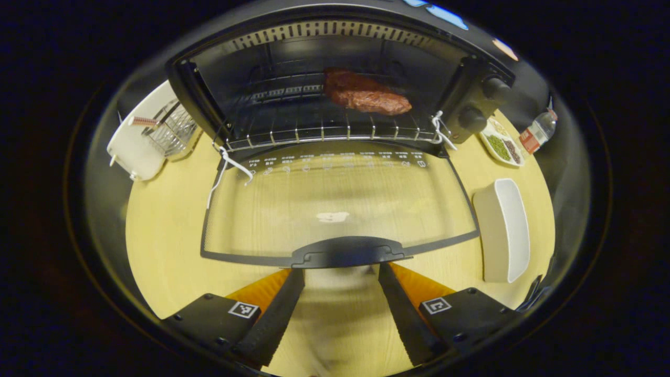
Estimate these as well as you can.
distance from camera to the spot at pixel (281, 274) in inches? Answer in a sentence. It's about 5 inches away.
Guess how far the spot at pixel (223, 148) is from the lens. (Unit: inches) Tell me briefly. 6 inches.
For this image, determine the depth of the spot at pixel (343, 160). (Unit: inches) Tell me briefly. 8 inches, roughly.
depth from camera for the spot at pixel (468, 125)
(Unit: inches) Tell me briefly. Approximately 5 inches.
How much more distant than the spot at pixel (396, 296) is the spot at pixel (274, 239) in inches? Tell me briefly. Roughly 3 inches.
